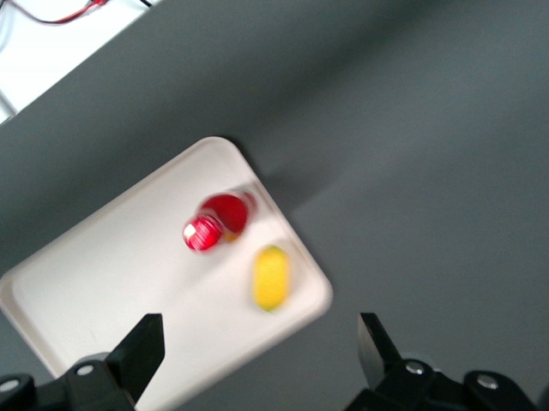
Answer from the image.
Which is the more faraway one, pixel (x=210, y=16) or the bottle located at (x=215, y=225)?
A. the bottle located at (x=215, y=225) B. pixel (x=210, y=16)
B
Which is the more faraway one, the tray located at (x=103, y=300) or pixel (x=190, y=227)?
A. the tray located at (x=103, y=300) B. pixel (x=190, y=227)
A
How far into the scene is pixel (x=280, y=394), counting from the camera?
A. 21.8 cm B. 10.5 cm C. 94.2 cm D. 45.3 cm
D
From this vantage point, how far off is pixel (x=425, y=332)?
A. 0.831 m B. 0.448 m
B
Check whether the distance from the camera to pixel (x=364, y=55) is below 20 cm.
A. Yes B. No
B
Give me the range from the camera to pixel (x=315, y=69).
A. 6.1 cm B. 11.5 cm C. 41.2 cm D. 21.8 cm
C
